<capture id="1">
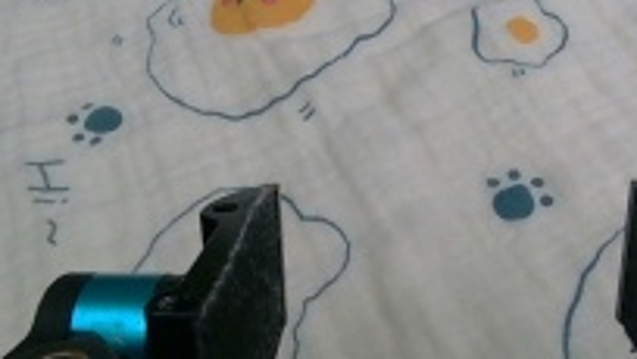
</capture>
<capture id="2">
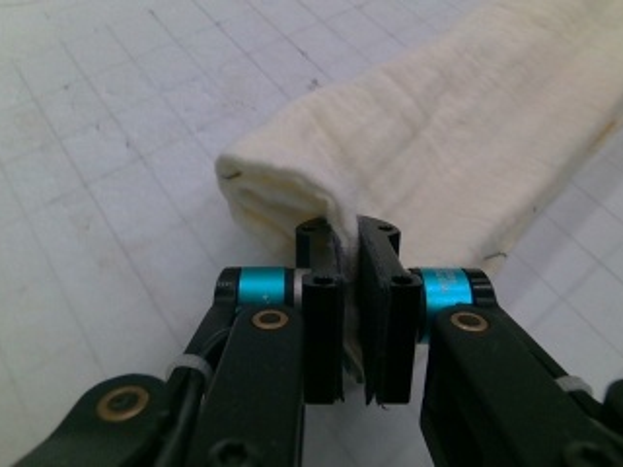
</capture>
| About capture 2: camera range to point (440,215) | 126 mm |
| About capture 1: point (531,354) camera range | 134 mm |
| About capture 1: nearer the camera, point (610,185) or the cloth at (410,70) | Point (610,185) |
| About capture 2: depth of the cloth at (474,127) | 149 mm |
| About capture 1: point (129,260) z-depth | 168 mm |
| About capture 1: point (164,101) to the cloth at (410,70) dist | 71 mm |
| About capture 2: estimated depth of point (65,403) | 105 mm |
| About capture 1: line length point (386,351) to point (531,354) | 30 mm |
